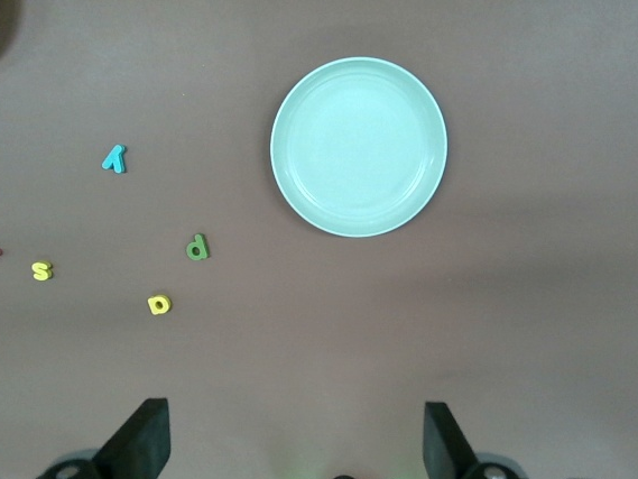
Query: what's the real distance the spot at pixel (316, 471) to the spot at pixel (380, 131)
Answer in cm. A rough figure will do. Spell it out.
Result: Fifty-one centimetres.
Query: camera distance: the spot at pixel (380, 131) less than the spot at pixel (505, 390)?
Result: Yep.
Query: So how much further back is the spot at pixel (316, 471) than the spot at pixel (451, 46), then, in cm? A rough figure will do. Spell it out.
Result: Seventeen centimetres.
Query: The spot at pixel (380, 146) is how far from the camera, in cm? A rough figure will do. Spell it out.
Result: Fifty-one centimetres.
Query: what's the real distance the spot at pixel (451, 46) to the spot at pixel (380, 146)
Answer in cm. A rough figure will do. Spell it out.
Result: Thirteen centimetres.
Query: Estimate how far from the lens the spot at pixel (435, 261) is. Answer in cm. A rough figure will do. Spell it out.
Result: Fifty-five centimetres.
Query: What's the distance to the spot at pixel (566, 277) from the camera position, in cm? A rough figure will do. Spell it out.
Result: Fifty-five centimetres.
